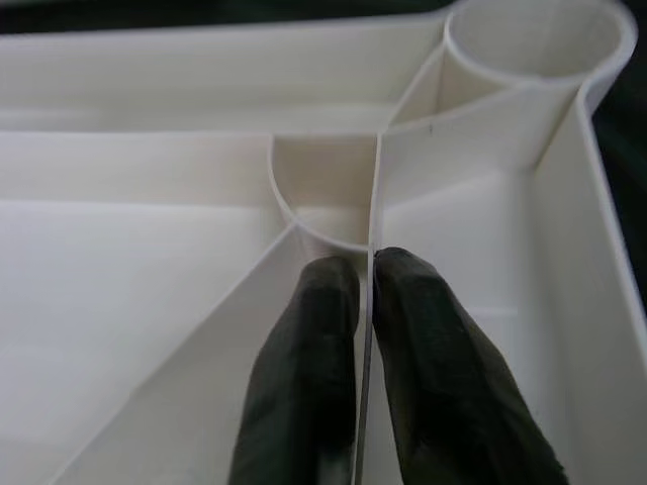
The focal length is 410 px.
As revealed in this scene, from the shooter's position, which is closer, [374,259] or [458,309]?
[458,309]

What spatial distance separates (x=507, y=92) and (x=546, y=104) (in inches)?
0.48

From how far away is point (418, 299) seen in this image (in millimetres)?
70

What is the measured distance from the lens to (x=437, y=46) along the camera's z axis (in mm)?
149

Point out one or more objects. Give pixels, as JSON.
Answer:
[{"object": "thin rib", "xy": [376, 192]}]

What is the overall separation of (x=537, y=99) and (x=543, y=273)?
0.051m

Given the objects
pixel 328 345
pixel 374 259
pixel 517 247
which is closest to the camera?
pixel 328 345

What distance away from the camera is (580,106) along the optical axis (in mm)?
116

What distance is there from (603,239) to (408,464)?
0.067 metres

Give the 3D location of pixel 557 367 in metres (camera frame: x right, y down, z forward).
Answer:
(0.058, 0.031, 0.103)

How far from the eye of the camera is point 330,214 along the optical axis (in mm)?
138

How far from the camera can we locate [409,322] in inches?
2.62

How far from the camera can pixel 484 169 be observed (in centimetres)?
13.9

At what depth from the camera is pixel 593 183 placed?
104 millimetres

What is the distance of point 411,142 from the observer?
125mm

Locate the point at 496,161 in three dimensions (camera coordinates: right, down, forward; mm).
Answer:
(57, -28, 137)

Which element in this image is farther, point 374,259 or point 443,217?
point 443,217

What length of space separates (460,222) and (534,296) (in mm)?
32
